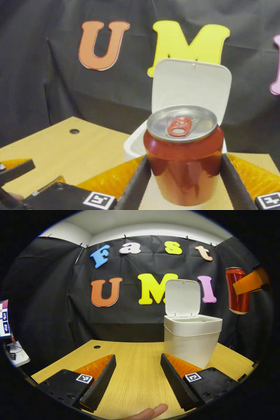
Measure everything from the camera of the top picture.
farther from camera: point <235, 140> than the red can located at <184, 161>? yes
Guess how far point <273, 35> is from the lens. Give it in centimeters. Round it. The depth is 49 cm.
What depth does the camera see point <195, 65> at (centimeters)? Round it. Maybe 37 cm.
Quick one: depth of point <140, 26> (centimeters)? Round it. It's about 75 cm away.
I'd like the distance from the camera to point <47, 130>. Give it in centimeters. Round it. 86 cm, roughly.
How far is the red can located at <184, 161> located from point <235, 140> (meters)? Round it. Roughly 0.72 m.
